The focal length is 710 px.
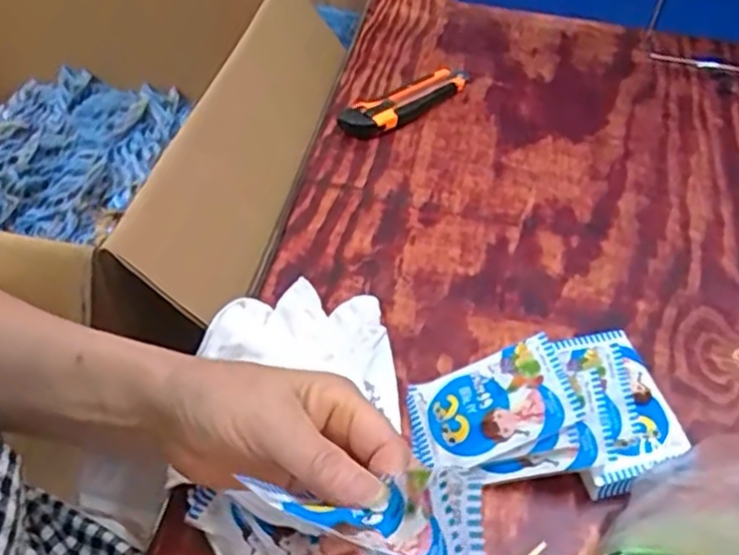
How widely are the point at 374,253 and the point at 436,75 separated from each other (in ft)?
0.794

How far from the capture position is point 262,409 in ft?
1.023

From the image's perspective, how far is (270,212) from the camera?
0.597 m

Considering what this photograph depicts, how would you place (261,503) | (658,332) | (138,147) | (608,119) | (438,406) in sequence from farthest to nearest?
(138,147) → (608,119) → (658,332) → (438,406) → (261,503)

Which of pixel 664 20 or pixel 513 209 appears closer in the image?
pixel 513 209

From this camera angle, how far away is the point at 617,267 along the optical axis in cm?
57.5

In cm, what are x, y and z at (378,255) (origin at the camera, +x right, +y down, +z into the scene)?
(0.7, -1.8, 57.4)

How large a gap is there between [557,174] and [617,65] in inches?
8.17

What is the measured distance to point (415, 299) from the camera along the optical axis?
0.549 meters

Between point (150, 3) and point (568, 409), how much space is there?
656 millimetres

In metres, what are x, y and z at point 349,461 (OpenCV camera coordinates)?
(-0.009, 0.081, 0.315)

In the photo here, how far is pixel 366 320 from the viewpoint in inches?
20.17

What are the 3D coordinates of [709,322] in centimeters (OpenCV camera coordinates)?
(26.2, 3.5, 54.0)

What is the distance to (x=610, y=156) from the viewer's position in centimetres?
66.9

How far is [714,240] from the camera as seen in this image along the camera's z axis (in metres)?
0.600

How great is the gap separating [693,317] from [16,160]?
72.1 centimetres

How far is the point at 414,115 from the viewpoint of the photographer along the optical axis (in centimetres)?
68.2

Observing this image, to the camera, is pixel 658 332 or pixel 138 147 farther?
pixel 138 147

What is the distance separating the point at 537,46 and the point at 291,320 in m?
0.475

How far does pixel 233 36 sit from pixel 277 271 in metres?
0.359

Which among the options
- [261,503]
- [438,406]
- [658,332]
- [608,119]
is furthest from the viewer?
[608,119]

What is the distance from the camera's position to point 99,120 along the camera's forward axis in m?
0.854

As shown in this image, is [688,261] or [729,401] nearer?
[729,401]
